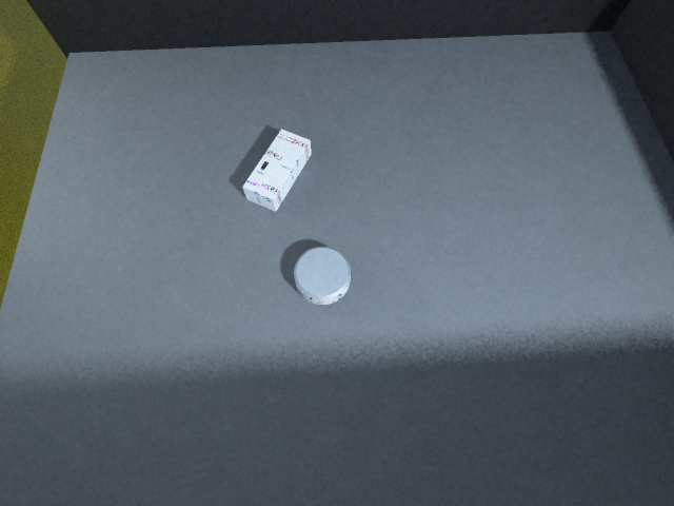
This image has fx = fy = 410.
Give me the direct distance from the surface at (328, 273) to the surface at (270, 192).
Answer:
approx. 166 millimetres
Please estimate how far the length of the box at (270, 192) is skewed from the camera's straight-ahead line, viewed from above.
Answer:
approx. 24 deg
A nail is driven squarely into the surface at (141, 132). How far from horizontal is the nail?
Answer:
approx. 90 deg
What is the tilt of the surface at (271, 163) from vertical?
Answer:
approx. 90 deg
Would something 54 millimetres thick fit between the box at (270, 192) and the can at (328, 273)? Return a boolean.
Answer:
true
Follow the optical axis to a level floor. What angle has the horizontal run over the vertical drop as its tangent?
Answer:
approx. 24 deg
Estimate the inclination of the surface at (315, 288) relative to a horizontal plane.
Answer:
approx. 1 deg
